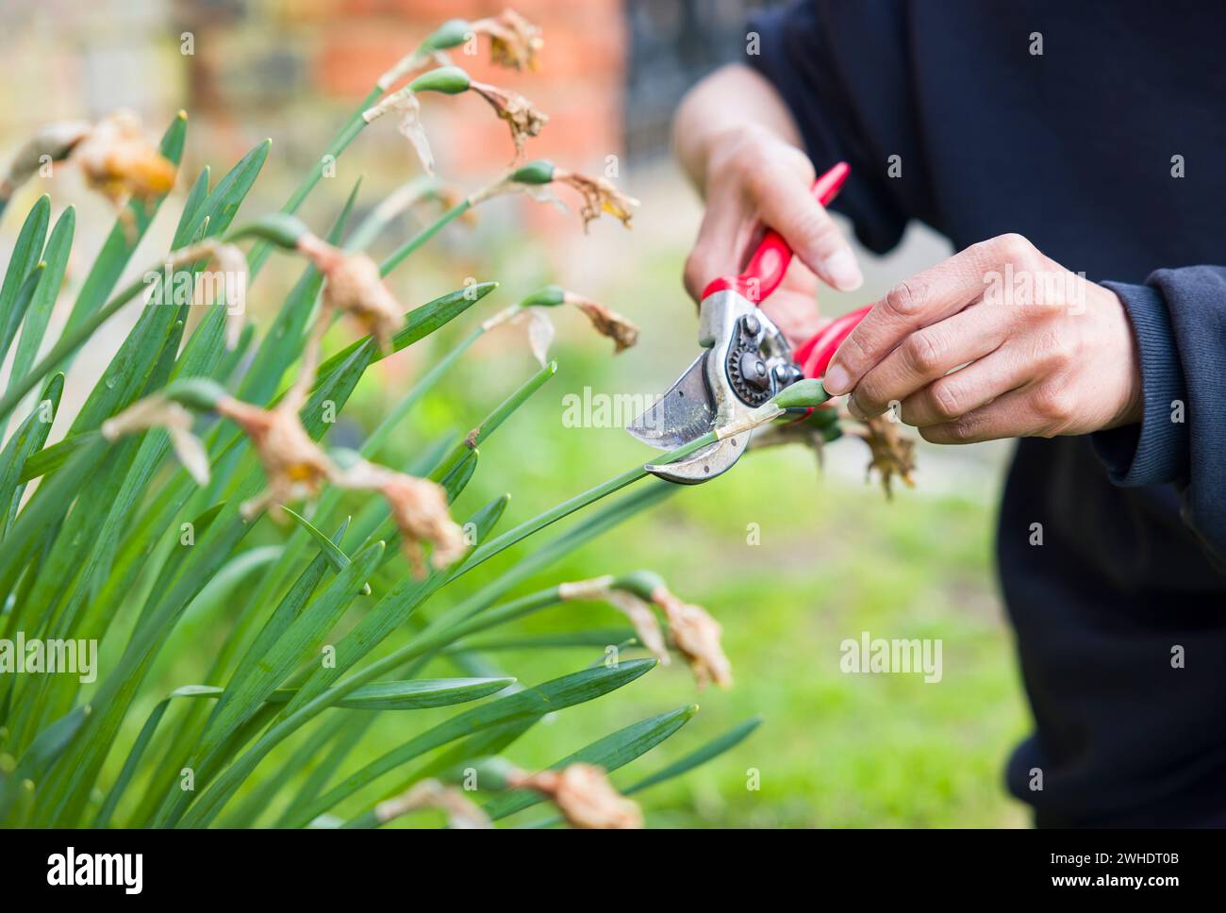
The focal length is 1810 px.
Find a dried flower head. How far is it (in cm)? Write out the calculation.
Location: (458, 31)
Edge pixels: (379, 77), (539, 31)
Span in pixels = √((539 − 379)² + (77 − 31)²) = 166 px
True span ≈ 7.0 cm
Depth = focal length × true span / span in pixels = 1810 × 7.0 / 166 = 76.3 cm
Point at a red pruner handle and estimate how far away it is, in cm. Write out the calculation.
Location: (776, 249)
Edge pixels: (705, 297), (849, 166)
Span in pixels = √((849 − 705)² + (297 − 166)²) = 195 px
True span ≈ 9.3 cm
Depth = focal length × true span / span in pixels = 1810 × 9.3 / 195 = 86.3 cm
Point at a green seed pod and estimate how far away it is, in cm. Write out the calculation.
Location: (273, 229)
Edge pixels: (225, 237), (306, 229)
Span in pixels = √((306 − 225)² + (237 − 229)²) = 81 px
True span ≈ 2.5 cm
Depth = focal length × true span / span in pixels = 1810 × 2.5 / 81 = 55.9 cm
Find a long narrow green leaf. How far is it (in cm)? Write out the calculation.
Location: (485, 719)
Edge pixels: (293, 821), (650, 659)
Span in pixels = √((650 − 293)² + (821 − 659)²) = 392 px
True span ≈ 14.4 cm
Depth = focal length × true span / span in pixels = 1810 × 14.4 / 392 = 66.5 cm
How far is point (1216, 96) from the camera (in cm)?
93.8
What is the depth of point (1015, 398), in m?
0.743
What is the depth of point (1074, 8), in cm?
98.9
